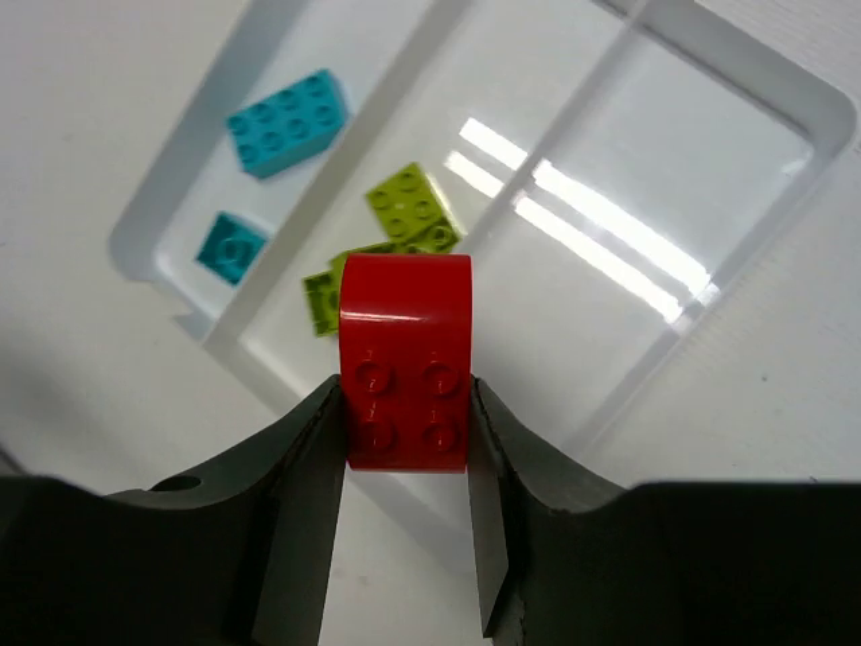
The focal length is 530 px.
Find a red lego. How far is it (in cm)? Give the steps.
Position in the image: (405, 326)
Opposite edges: (405, 256), (405, 470)
Apparent size = 470 - 256 = 214 px
True size: about 5.4 cm
Distance = focal length * true size / apparent size = 530 * 5.4 / 214 = 13.4 cm
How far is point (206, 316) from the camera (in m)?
0.317
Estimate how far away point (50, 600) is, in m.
0.037
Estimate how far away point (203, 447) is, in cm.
32.3
